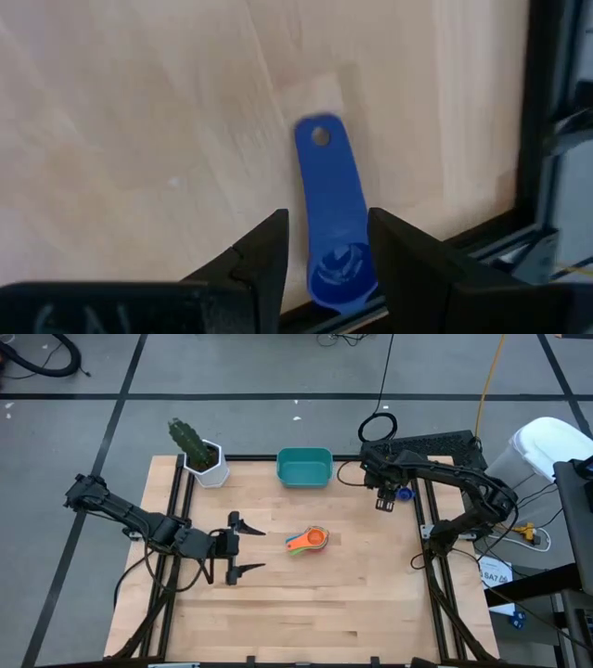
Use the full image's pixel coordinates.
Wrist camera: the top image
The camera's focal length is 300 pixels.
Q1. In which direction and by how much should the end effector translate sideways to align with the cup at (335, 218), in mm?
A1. Probably 11 mm right.

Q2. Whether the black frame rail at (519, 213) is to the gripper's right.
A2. yes

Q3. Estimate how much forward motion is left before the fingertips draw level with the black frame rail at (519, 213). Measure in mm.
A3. 114 mm from the fingertips.

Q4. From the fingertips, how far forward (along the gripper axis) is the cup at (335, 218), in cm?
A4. Around 6.0 cm to go.

